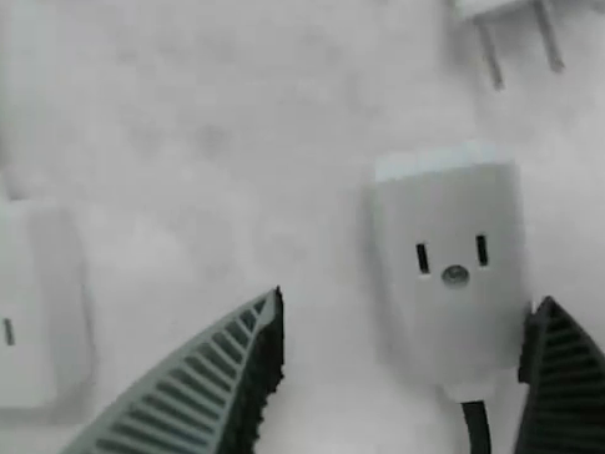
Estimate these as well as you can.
Prompt: Given the tabletop seen at 230,55 and the point at 176,435, return the one closer to the camera.
Response: Looks like the point at 176,435.

Prompt: how far apart the outlet socket seen at 447,261 and the tabletop seen at 230,55
Roughly is fine.
Response: Looks like 0.06 m.

Prompt: How far is the outlet socket seen at 447,261 from me, looking through this camera? Roughly is fine.
Response: That's 0.12 m.

Prompt: At what distance from the camera does the point at 164,440 appear? Roughly is fine.
Response: Depth: 0.09 m.

Prompt: How far is the point at 589,324 from me, looking through this camera? Roughly is fine.
Response: About 0.13 m from the camera.

